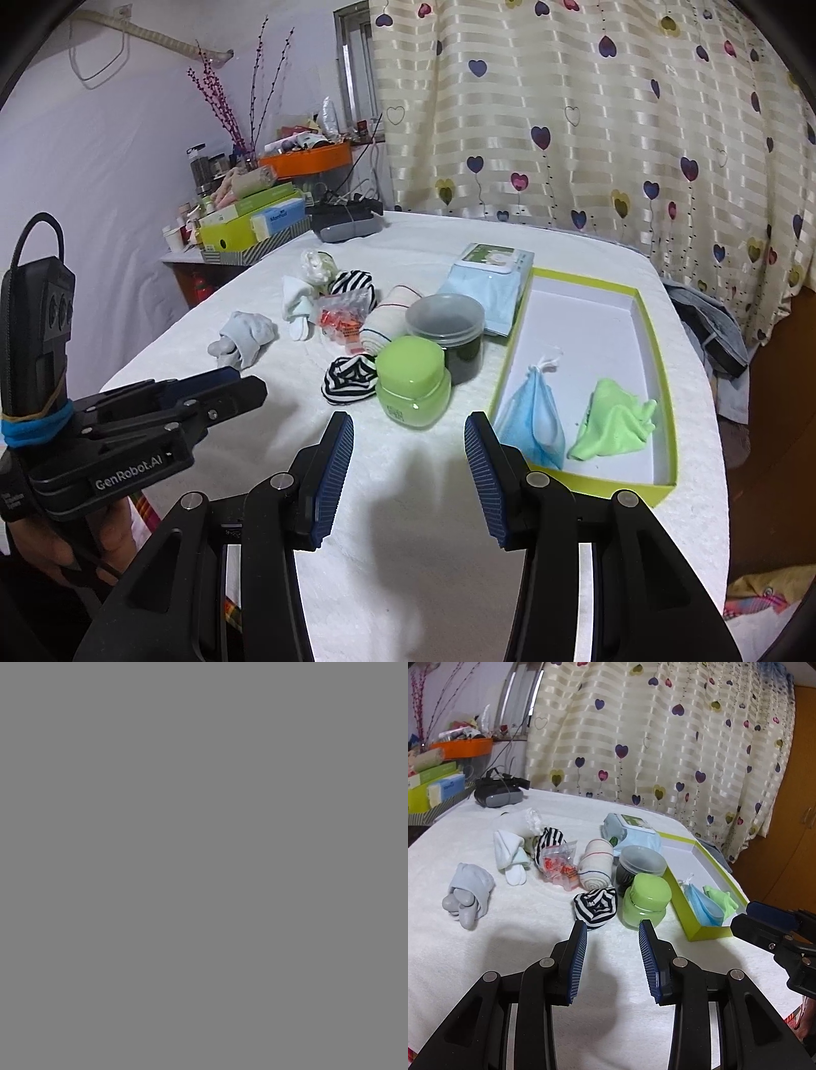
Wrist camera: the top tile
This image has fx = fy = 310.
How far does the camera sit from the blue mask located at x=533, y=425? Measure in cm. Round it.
20 cm
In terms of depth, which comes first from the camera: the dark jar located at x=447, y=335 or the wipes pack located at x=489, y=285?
the dark jar
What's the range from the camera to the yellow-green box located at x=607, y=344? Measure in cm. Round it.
30 cm
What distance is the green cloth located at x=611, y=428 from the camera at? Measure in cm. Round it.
19 cm
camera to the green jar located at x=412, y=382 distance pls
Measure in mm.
215 mm
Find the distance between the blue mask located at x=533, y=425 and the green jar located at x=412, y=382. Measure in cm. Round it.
9 cm
